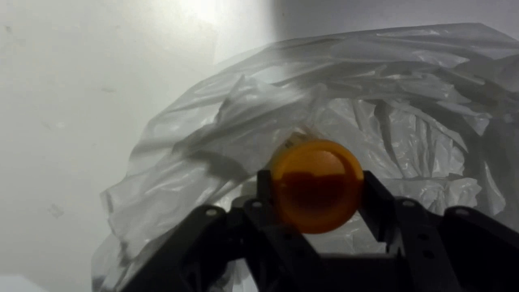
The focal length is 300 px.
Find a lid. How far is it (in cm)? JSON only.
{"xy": [318, 194], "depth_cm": 16.2}
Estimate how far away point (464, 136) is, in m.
0.209
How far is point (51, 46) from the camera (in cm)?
19.2
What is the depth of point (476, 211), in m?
0.118
